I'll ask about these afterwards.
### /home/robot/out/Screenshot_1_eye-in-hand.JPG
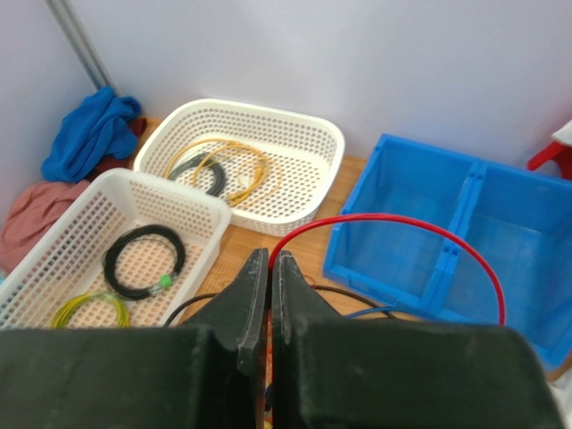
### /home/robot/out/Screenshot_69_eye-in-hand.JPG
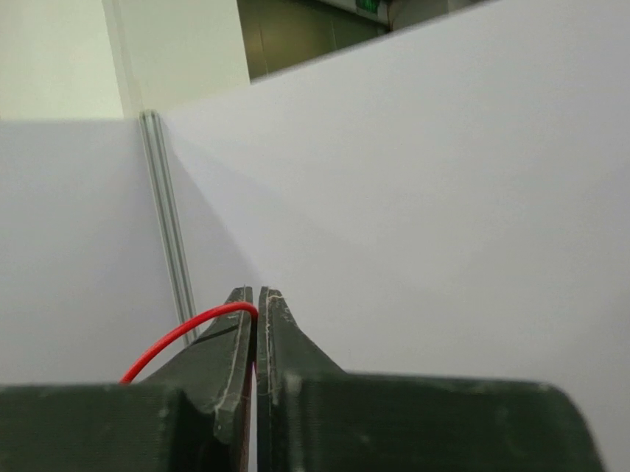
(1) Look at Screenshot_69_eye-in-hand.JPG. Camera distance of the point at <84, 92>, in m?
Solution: Roughly 2.079 m from the viewpoint.
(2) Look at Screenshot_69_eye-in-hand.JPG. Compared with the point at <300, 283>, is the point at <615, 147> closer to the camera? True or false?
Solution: true
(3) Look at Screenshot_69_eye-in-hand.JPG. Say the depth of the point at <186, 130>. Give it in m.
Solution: Around 0.981 m.
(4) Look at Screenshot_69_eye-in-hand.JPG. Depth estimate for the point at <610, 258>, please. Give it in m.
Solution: I'd say 0.647 m.
